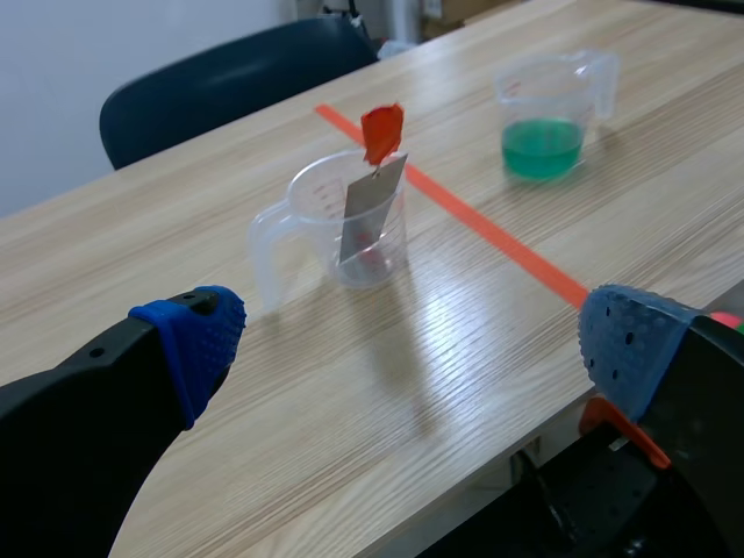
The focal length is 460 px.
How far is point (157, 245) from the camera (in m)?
0.485
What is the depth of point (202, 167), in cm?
58.7
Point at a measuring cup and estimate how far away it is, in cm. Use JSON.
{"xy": [570, 84], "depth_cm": 44.0}
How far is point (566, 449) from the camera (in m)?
0.483
